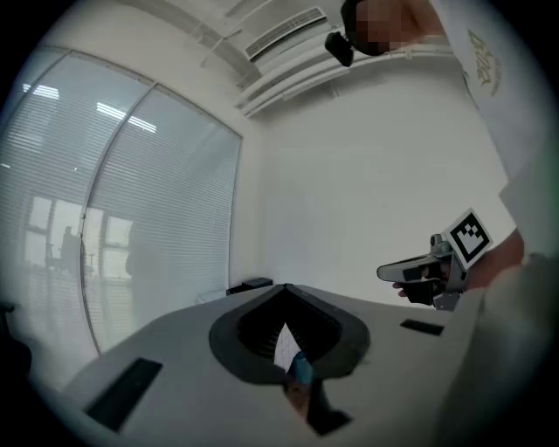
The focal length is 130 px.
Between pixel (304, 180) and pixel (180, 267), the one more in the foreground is pixel (180, 267).
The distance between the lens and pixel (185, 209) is thirty-three inches.
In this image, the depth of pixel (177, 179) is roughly thirty-one inches.
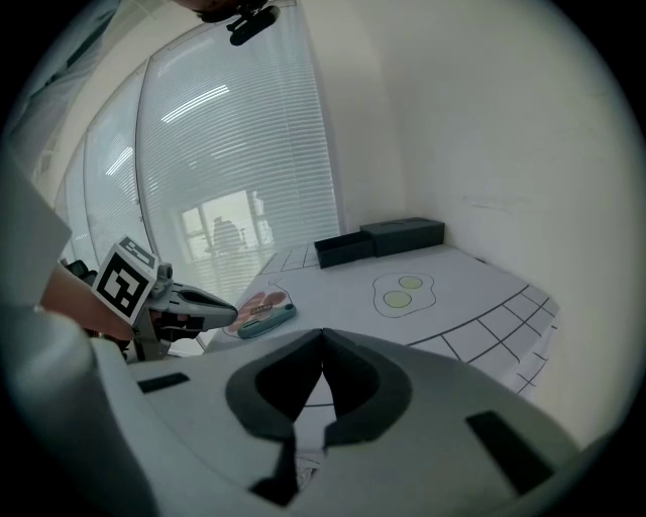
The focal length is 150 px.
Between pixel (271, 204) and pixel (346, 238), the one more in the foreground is pixel (346, 238).
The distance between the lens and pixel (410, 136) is seventeen inches.
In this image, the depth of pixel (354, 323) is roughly eight inches.
